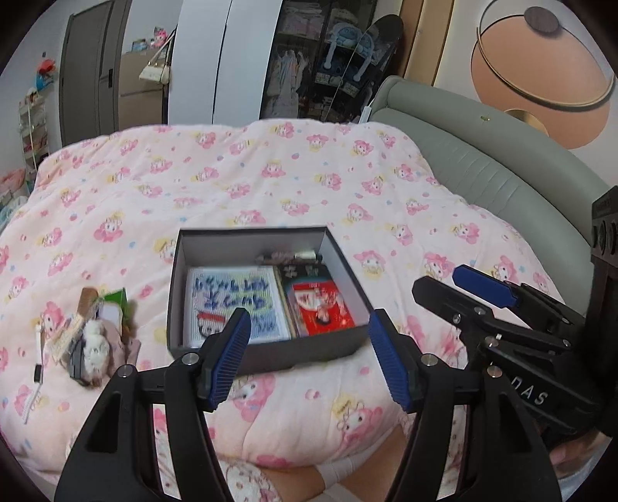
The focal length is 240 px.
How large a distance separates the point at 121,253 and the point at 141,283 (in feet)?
0.35

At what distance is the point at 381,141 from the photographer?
868mm

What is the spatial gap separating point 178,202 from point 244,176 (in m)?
0.25

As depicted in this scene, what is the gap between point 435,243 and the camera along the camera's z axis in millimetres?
549

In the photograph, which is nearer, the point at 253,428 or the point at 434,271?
the point at 253,428

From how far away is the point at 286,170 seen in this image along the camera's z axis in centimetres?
81.3

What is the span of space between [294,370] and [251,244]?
244mm

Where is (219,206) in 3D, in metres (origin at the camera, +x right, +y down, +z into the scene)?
(-0.241, -0.126, 0.611)

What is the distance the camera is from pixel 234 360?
9.1cm

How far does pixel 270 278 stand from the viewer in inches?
17.27

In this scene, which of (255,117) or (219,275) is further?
(255,117)

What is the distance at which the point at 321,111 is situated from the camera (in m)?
1.84

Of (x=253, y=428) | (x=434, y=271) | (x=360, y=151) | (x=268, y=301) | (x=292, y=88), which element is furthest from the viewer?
(x=292, y=88)

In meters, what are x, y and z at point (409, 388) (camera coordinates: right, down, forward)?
(0.035, 0.047, 0.066)

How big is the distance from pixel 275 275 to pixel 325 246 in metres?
0.12

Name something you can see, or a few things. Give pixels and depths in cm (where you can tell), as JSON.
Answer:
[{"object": "pink patterned blanket", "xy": [270, 181], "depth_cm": 76.5}, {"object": "blue-and-white flat pack", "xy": [233, 303]}, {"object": "grey padded headboard", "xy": [482, 165], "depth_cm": 68.0}, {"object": "red-and-black pack", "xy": [320, 299], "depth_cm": 42.0}, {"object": "back wall", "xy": [222, 246], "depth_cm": 42.7}, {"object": "dark open box", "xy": [267, 353], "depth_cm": 29.1}]

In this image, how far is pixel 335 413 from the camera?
0.921 ft

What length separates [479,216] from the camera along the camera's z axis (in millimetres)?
546
